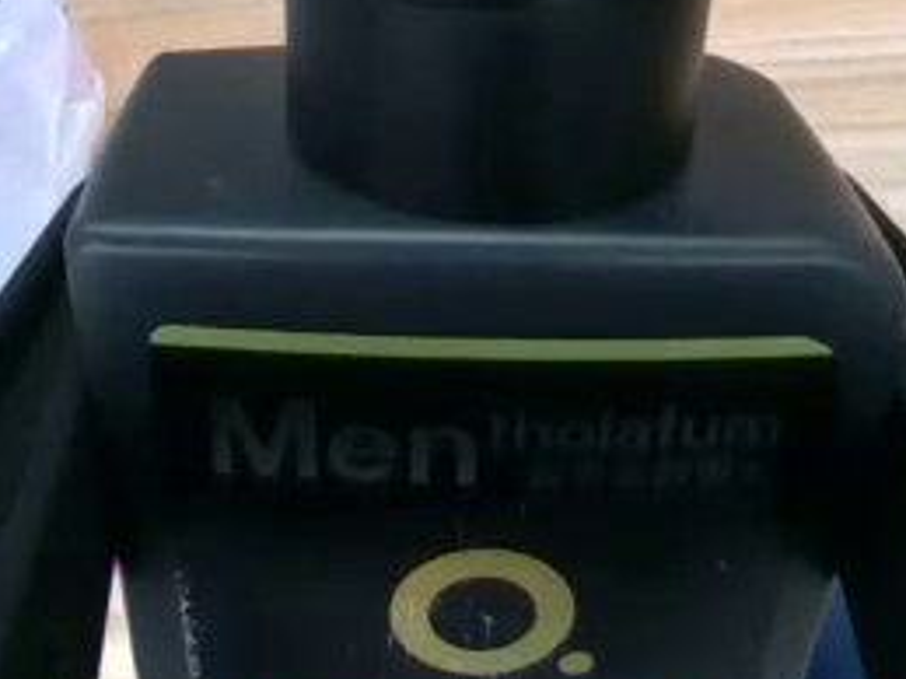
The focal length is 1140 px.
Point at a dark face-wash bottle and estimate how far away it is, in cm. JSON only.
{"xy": [491, 292], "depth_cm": 8.1}
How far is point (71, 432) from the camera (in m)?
0.087
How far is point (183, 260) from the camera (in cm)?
8.2
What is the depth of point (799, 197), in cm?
8.7
